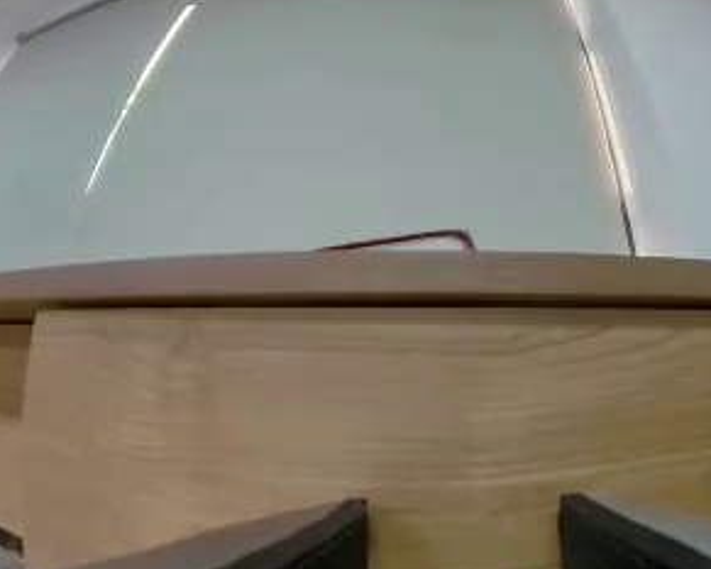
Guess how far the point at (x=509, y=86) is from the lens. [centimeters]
109.2 centimeters.

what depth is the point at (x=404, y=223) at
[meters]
0.972 meters.

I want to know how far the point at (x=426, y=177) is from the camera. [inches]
39.8 inches.

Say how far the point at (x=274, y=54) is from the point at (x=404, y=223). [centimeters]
91.7 centimeters.

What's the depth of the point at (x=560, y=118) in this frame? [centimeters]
101.2 centimeters.

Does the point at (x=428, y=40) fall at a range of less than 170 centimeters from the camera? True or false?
True.

